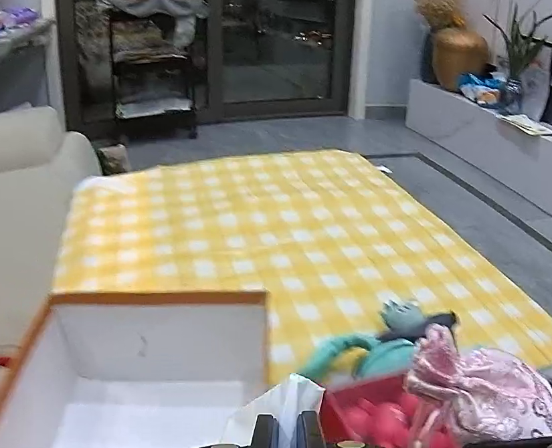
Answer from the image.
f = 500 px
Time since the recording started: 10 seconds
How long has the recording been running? It has been running for 10 seconds.
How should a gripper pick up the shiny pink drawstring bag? Grip it gently by its gathered neck and lift slowly, so that the fabric doesn't snag on the things around it.
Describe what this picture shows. A room with a grey floor, a table covered by a checked cloth, an open white-lined box, some colourful soft-looking items, a pale sofa and dark-framed glass doors in the background.
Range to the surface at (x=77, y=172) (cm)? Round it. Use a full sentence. In camera coordinates, the surface at (x=77, y=172) has a depth of 114 centimeters.
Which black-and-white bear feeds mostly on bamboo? The giant panda
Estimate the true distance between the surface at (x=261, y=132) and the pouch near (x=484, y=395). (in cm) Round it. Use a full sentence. Measured in 3D, the distance from the surface at (x=261, y=132) to the pouch near (x=484, y=395) is 259 centimeters.
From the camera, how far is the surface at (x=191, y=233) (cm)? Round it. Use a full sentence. The depth of the surface at (x=191, y=233) is 79 centimeters.
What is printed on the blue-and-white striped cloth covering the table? The cloth is actually yellow and white, with a checked pattern rather than stripes.
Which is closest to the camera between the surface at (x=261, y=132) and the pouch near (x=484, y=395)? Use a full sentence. Comparing the surface at (x=261, y=132) with the pouch near (x=484, y=395), the nearer to the camera is the pouch near (x=484, y=395).
